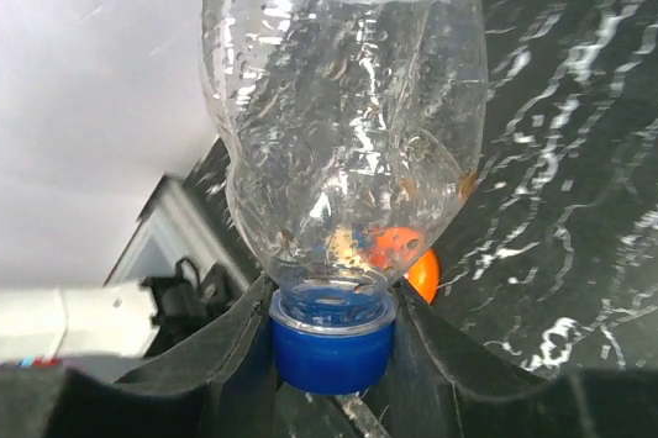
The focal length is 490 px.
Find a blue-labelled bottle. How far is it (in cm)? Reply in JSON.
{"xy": [343, 35], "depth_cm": 8.4}
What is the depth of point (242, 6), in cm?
8.6
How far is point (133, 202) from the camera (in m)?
0.791
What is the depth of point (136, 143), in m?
0.729
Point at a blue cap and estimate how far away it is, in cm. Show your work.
Location: (324, 362)
Edge pixels: (275, 342), (392, 345)
Apparent size = sqrt((392 - 275)^2 + (345 - 342)^2) = 117 px
True size ≈ 2.8 cm
Depth = focal length * true size / apparent size = 490 * 2.8 / 117 = 11.7 cm
